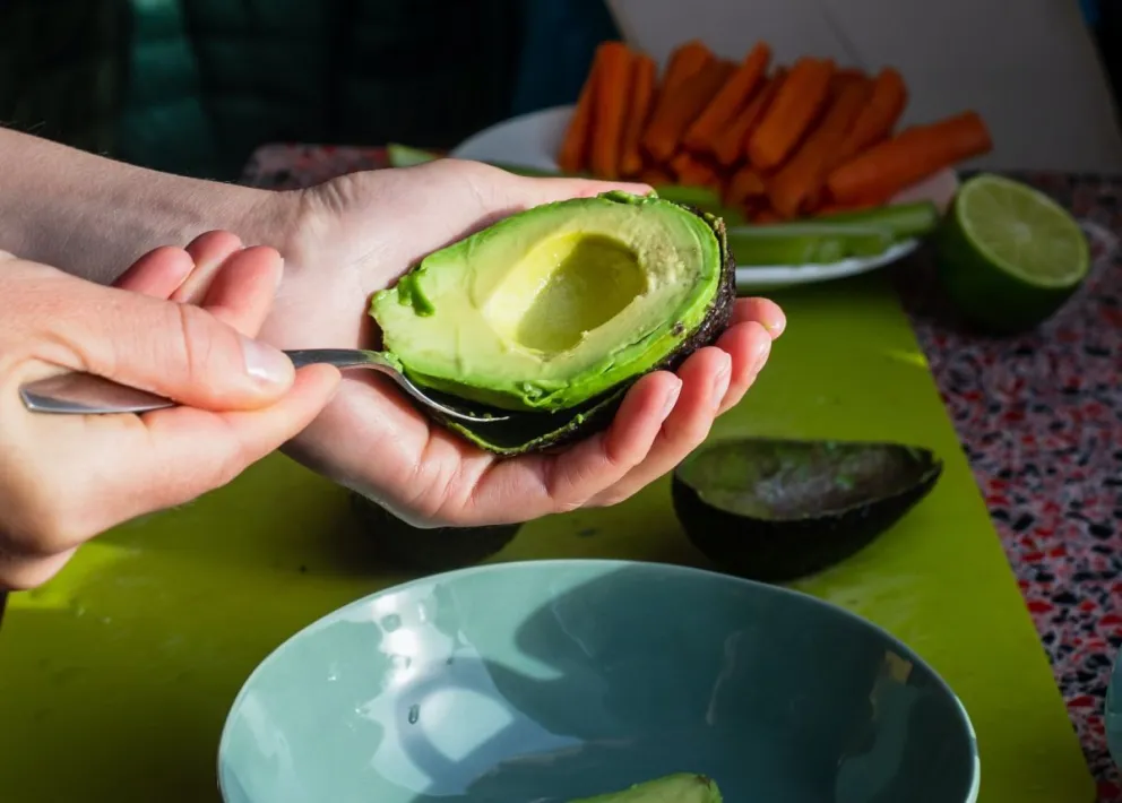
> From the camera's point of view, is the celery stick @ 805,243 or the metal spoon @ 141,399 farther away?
My answer is the celery stick.
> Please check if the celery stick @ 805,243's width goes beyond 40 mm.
No.
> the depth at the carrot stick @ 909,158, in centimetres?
Close to 100.0 cm.
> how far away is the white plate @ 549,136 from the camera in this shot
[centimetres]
Estimated at 104.6 cm.
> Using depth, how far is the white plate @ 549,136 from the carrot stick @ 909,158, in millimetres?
181 mm or so.
